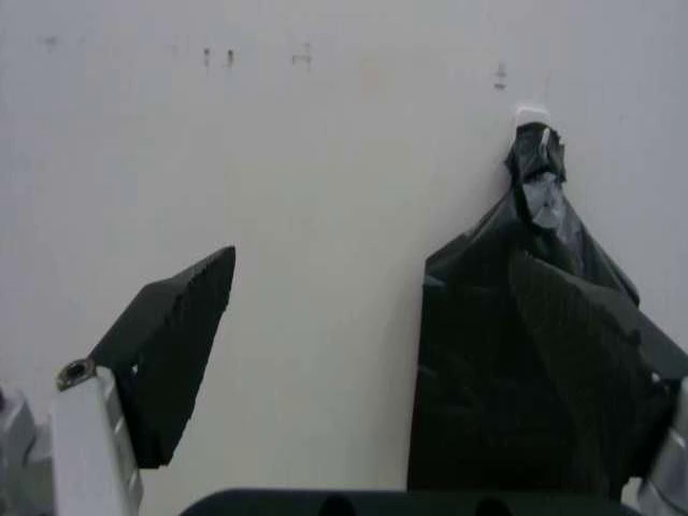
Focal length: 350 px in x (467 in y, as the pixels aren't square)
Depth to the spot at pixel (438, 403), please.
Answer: approx. 48.4 cm
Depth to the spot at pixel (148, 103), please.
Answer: approx. 45.1 cm
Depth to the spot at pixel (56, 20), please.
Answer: approx. 43.0 cm
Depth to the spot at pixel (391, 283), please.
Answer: approx. 50.7 cm
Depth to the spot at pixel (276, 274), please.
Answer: approx. 48.9 cm
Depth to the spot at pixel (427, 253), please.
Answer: approx. 50.8 cm
